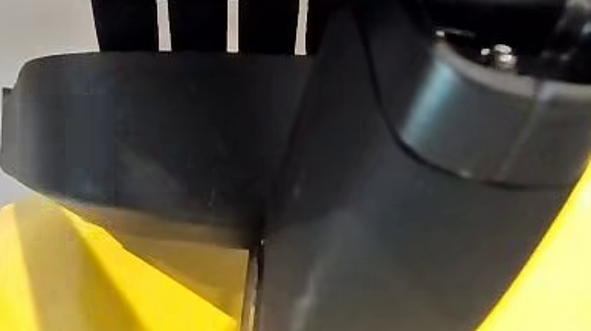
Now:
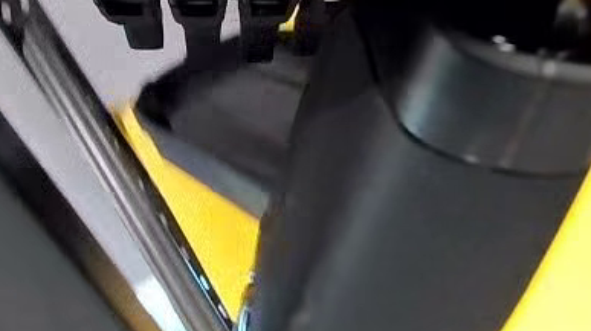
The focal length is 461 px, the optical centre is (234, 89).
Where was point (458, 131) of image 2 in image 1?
on the gripper
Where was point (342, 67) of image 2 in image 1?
on the gripper
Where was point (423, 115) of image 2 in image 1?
moved
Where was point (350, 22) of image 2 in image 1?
on the gripper
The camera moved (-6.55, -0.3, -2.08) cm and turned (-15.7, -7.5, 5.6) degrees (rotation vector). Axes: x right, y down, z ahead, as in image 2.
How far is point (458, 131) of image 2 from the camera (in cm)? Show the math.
In image 1: it moves with the camera, so can't triangulate
Estimated depth ~ 6.2 cm
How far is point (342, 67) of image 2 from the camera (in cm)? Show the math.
In image 1: it moves with the camera, so can't triangulate
Estimated depth ~ 7.0 cm
